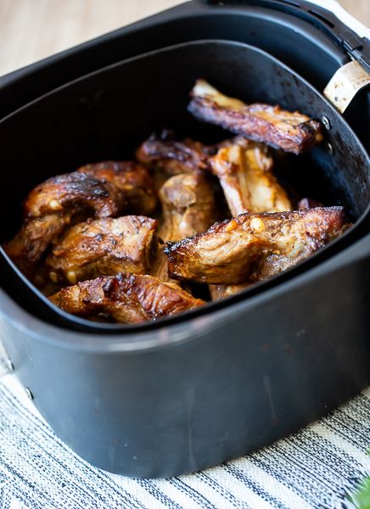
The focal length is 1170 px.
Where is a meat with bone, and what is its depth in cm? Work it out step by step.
Location: (253, 244)
Endpoints: (168, 266), (344, 220)
Size in the image = √((344 − 168)² + (266 − 220)²) = 182 px
Physical size ≈ 10.0 cm
Distance = focal length × physical size / size in the image = 1170 × 10.0 / 182 = 64.3 cm
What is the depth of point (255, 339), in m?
0.578
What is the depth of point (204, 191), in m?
0.719
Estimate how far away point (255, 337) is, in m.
0.577
